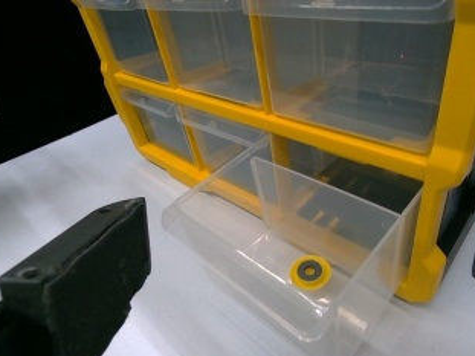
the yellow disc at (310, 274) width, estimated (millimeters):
28
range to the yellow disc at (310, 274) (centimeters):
23.9
